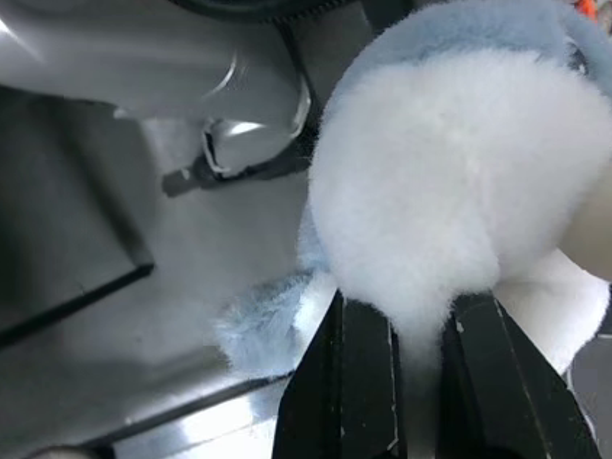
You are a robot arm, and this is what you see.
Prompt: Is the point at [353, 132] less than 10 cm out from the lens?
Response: Yes.

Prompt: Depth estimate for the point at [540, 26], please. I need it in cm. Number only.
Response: 8.5

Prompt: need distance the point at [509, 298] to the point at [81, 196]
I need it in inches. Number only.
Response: 35.7

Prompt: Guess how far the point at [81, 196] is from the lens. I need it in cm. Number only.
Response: 91.2

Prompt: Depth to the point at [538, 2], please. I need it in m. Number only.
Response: 0.090

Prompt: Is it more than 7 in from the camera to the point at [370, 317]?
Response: No.

